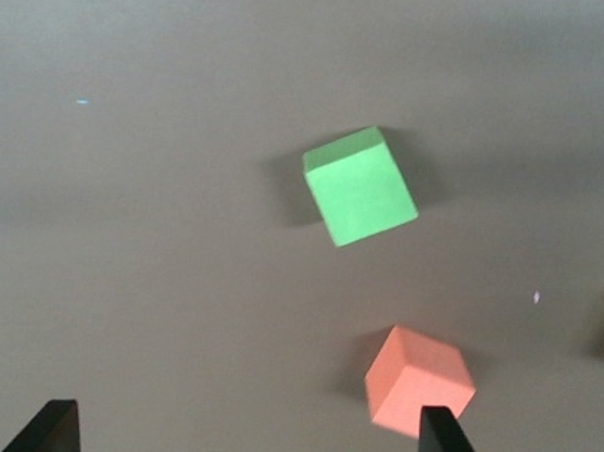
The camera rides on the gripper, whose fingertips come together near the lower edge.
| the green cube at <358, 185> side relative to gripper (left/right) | right |
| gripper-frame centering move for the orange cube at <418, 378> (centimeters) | 11 to the right, 9 down |
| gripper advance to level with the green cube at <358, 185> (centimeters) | 24 |
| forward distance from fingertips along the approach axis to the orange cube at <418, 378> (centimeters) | 28 |
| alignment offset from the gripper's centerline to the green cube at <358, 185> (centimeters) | 6 to the right, 6 up |
